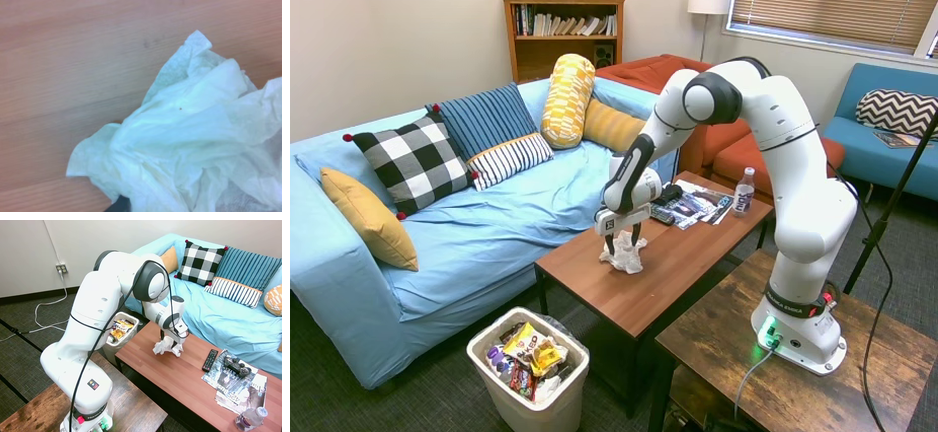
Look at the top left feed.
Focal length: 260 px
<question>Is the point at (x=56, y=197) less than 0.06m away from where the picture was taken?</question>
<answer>no</answer>
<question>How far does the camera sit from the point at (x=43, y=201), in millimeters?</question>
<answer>143mm</answer>
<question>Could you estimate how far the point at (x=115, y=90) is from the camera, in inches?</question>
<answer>5.6in</answer>
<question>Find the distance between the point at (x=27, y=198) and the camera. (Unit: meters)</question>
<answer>0.143m</answer>
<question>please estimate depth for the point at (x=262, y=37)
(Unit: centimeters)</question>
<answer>14.4cm</answer>
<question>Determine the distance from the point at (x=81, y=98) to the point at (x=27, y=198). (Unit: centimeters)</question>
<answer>6.1cm</answer>
